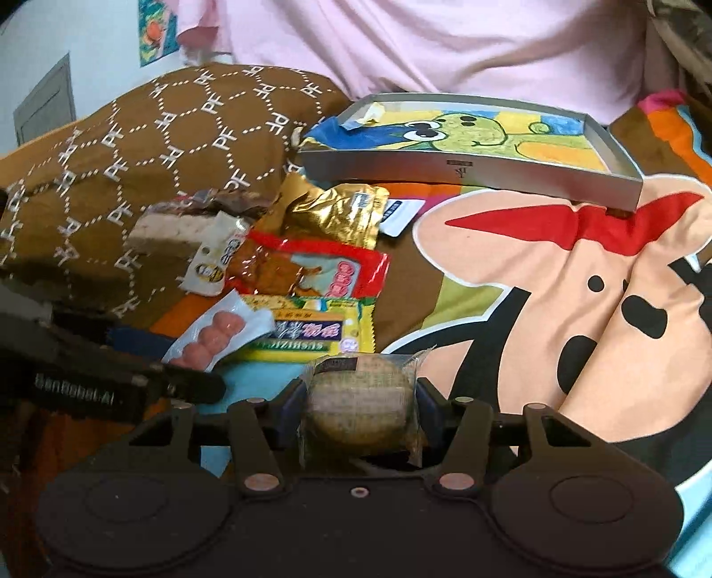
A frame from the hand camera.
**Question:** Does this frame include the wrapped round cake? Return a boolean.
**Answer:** True

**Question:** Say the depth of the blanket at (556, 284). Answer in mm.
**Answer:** 217

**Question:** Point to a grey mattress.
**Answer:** No grey mattress visible.

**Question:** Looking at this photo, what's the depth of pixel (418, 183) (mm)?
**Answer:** 301

